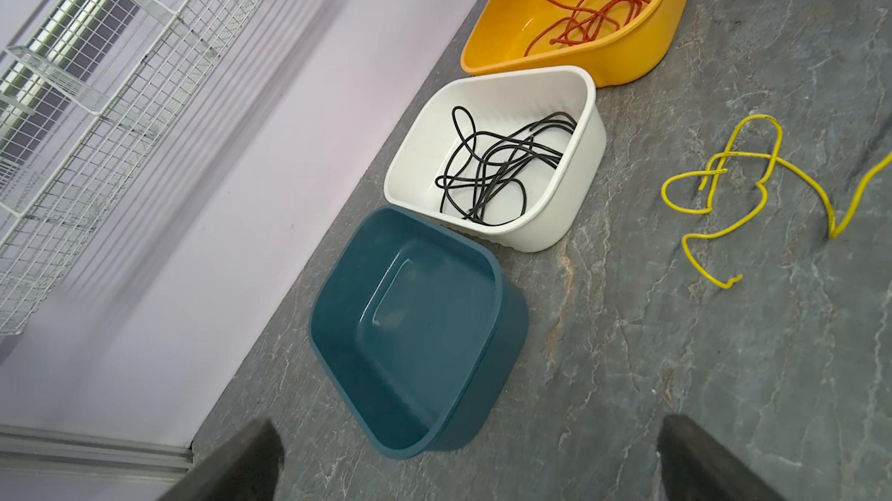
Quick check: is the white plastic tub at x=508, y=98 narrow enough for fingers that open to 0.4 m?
Yes.
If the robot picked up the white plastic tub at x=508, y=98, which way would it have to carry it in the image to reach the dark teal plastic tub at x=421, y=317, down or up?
down
